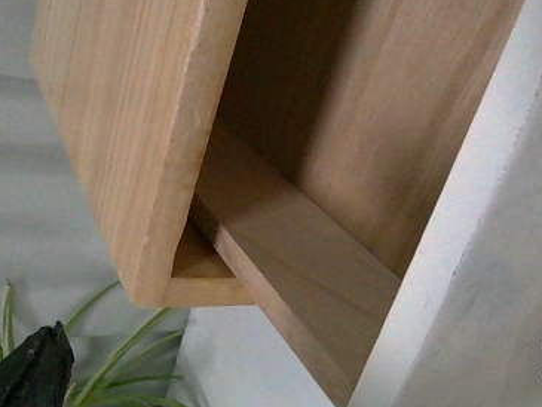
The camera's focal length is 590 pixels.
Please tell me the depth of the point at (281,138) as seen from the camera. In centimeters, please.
Roughly 24.9 centimeters
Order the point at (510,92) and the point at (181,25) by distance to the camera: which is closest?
The point at (510,92)
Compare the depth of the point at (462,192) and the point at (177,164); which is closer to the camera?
The point at (462,192)
